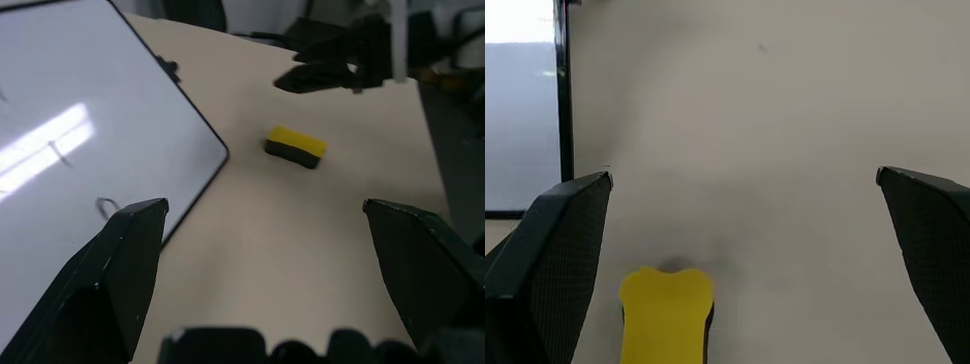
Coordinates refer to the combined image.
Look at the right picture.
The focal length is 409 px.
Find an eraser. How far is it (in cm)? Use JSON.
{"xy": [666, 331], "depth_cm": 14.6}
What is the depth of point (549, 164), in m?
0.166
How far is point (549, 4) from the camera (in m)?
0.158
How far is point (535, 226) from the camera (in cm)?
6.8
